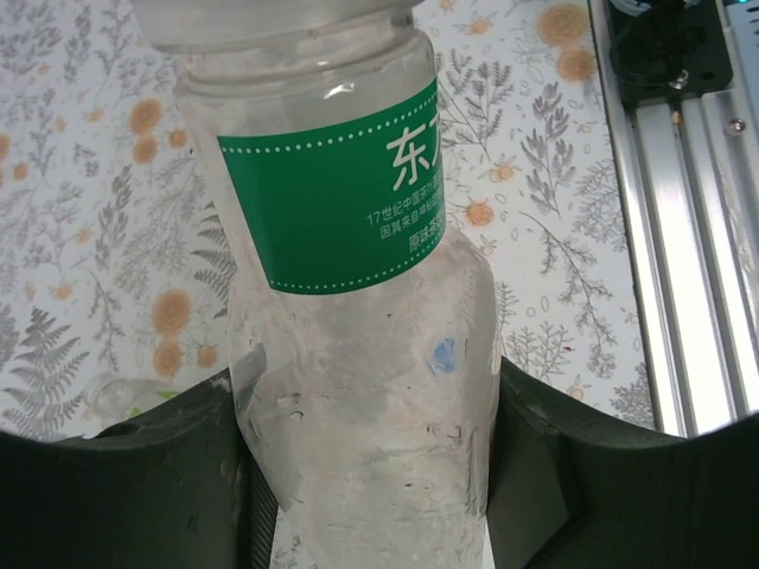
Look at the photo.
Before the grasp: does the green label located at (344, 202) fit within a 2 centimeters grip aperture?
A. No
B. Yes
A. No
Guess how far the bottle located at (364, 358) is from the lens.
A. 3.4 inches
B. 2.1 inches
A. 3.4 inches
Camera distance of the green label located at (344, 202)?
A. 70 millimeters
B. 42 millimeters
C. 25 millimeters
A. 70 millimeters
